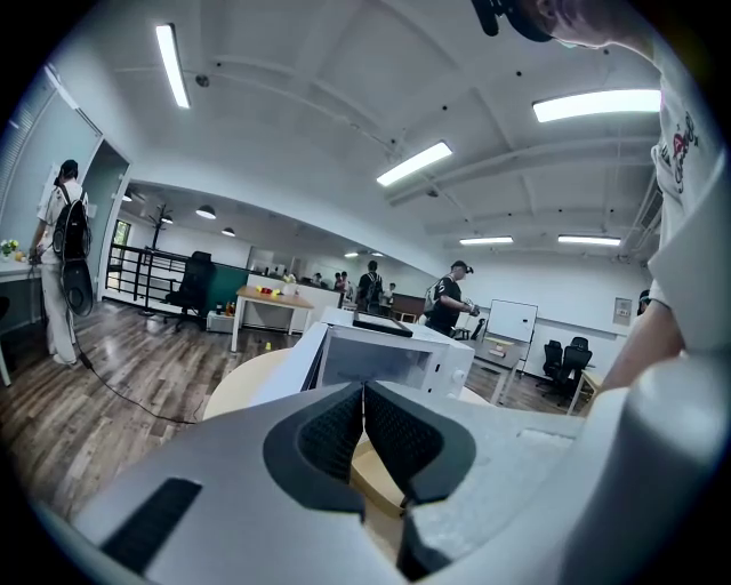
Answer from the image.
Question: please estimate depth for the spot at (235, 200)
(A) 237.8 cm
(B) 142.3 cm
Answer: (A) 237.8 cm

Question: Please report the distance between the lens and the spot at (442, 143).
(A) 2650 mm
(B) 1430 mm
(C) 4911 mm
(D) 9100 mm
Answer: (B) 1430 mm

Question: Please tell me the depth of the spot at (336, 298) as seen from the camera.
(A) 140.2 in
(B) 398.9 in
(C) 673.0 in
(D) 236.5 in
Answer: (A) 140.2 in

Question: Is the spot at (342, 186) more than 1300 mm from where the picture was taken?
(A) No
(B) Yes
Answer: (B) Yes

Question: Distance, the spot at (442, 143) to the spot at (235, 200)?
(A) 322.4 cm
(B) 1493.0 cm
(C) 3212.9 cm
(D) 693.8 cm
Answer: (A) 322.4 cm

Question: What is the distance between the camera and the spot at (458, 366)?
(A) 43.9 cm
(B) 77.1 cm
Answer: (A) 43.9 cm

